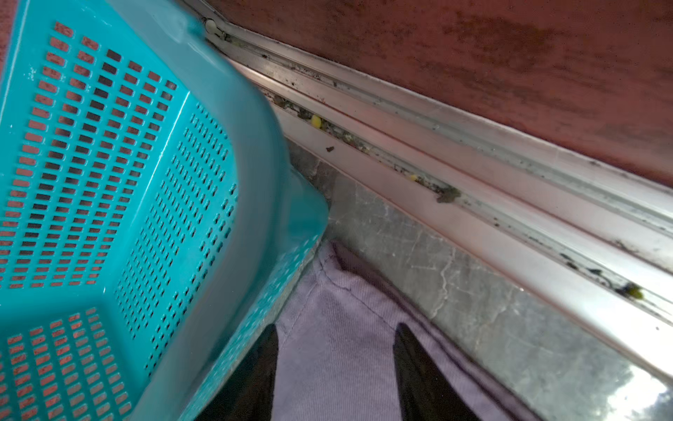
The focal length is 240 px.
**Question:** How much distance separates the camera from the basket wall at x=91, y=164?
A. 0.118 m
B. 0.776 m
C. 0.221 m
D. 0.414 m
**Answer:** C.

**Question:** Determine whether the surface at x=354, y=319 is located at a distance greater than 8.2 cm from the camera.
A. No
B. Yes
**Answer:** B.

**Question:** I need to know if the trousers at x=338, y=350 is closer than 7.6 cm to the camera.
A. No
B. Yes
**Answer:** A.

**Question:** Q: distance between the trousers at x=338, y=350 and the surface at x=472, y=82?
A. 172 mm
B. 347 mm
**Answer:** A.

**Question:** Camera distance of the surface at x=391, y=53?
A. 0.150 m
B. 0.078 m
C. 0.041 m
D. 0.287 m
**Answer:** A.

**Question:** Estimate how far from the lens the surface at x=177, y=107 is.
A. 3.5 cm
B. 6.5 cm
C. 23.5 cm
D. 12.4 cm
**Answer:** C.

